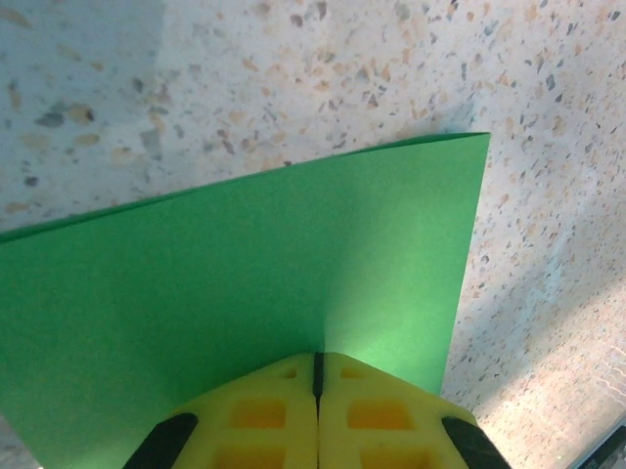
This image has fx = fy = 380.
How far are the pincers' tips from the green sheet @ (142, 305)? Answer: 0.048 m
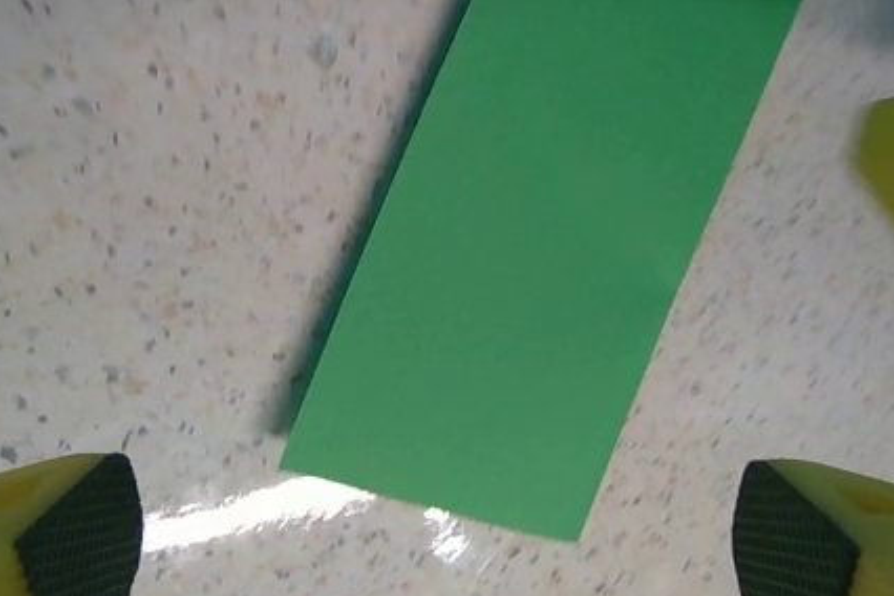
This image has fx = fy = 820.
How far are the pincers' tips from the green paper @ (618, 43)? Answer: 0.171 m
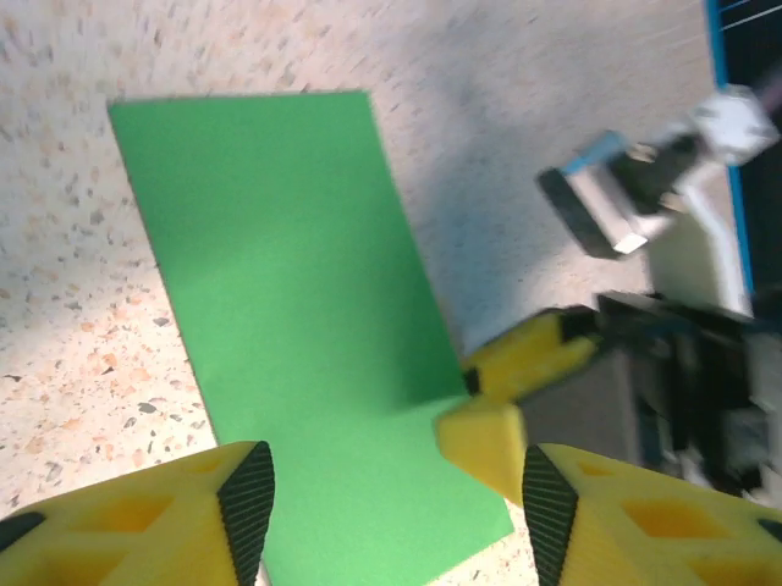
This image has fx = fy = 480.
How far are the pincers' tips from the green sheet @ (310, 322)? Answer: 0.096 m
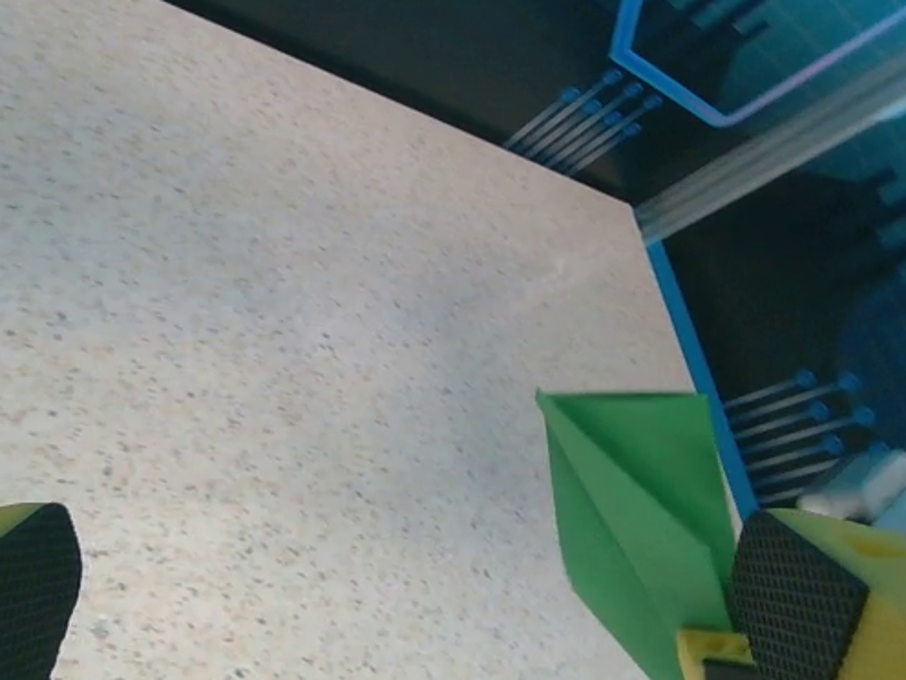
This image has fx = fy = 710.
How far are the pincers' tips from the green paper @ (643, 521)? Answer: 0.252 m
